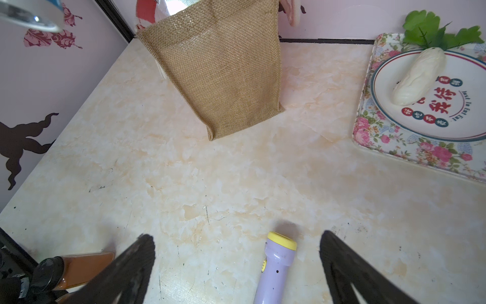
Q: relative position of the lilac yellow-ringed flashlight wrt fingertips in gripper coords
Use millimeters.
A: Right 57 mm, down 171 mm and forward 92 mm.
